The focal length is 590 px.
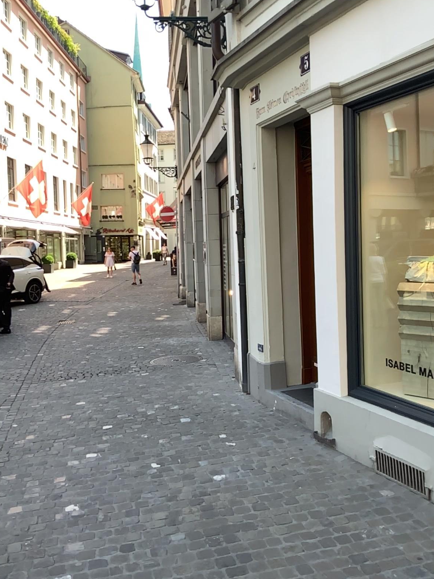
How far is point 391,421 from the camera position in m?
3.90

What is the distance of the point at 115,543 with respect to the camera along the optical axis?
3304mm

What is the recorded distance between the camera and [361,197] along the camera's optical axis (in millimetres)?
4424

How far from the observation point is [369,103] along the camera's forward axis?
169 inches

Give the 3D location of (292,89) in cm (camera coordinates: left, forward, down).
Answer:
(-63, 483, -166)

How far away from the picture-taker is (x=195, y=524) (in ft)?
11.3

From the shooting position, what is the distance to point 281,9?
446 centimetres

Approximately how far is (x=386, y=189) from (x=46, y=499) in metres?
3.21

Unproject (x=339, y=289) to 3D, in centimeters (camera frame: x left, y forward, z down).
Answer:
(-93, 450, 0)

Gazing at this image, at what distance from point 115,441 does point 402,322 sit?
2.53 meters

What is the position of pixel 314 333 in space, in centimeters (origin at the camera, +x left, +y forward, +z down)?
(-80, 488, 36)

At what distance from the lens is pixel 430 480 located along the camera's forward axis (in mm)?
3585

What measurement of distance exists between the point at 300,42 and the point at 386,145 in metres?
1.09

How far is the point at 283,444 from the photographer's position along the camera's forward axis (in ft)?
15.3

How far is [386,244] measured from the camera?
14.2ft

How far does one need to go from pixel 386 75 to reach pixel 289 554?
9.52 feet

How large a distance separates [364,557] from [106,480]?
192 centimetres

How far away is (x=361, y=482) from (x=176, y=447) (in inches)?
61.0
